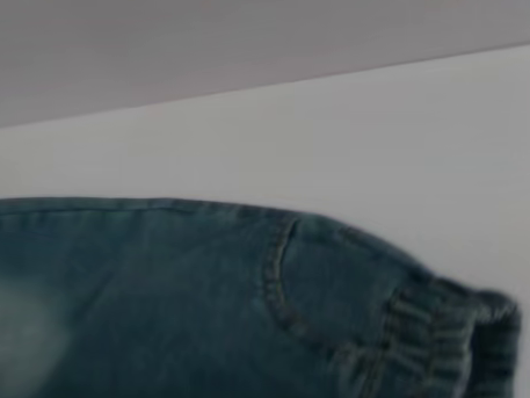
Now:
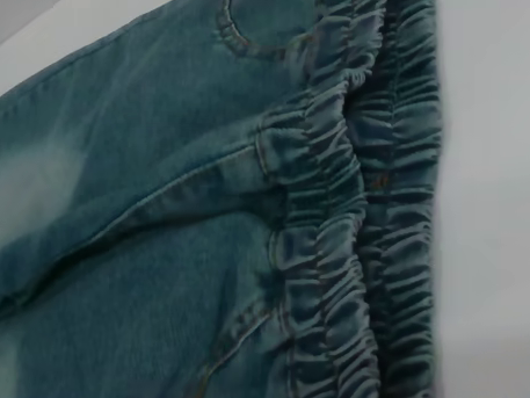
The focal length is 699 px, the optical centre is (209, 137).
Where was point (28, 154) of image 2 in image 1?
[2, 293]
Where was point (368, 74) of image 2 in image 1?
out of view
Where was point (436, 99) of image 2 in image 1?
out of view
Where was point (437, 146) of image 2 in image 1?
out of view
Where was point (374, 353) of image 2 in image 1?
out of view
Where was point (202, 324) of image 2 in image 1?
out of view
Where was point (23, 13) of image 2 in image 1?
[36, 109]
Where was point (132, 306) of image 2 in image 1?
out of view
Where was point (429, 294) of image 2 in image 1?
out of view
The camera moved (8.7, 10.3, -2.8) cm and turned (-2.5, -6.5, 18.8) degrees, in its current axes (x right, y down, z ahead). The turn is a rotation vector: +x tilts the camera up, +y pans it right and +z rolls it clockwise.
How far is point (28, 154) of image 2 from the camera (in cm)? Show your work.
Same point in image 1: (2, 293)
Lens distortion: small
With the camera's turn undone = (2, 293) rotated by (2.5, 6.5, -18.8) degrees = (140, 302)
Disparity in y = 302 - 154 = 148 px
Pixels from centre = 302 - 137 = 165 px
Depth = (focal length · move down - pixels from centre · move ahead) / disparity = (699 · 10.3 - 165 · (-2.8)) / 148 = (7199.7 - (-462)) / 148 = 7661.7 / 148 = 51.8 cm
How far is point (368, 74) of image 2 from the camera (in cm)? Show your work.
Same point in image 1: out of view, so can't triangulate
Depth ≈ 30.2 cm
